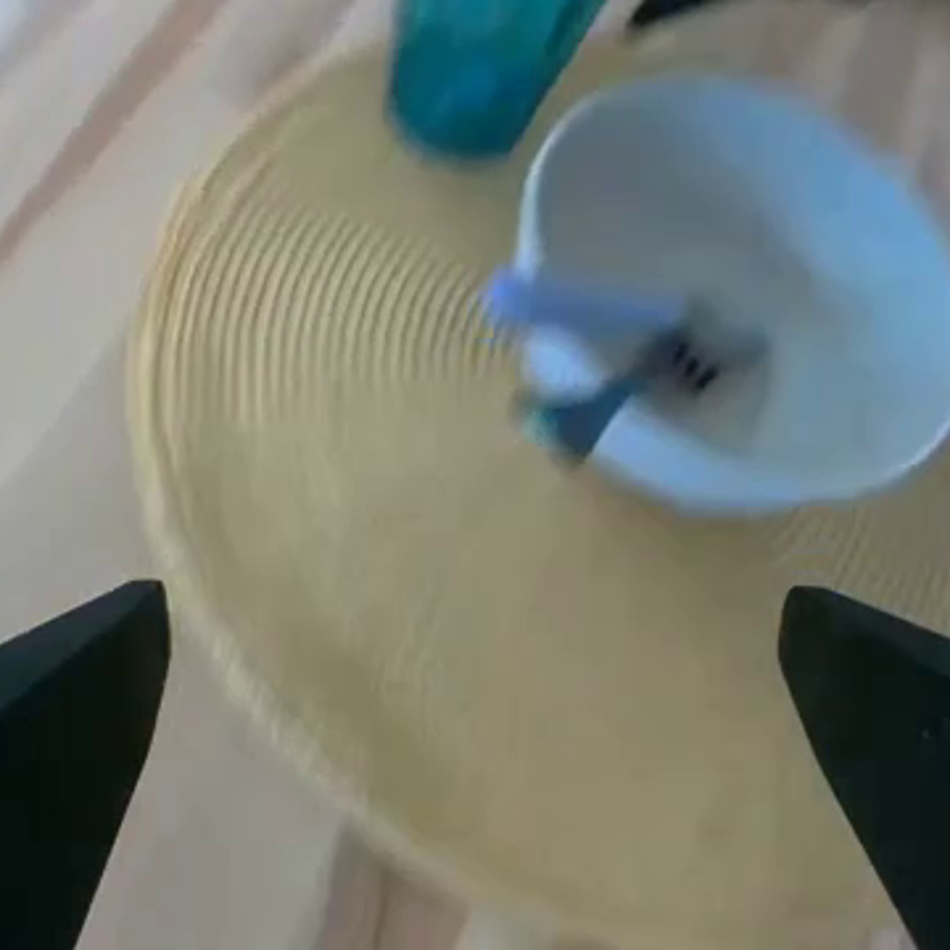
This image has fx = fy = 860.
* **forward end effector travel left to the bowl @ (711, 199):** 9.6 inches
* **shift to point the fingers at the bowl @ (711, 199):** right: 4.0 inches and up: 1.8 inches
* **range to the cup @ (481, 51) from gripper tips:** 10.5 inches
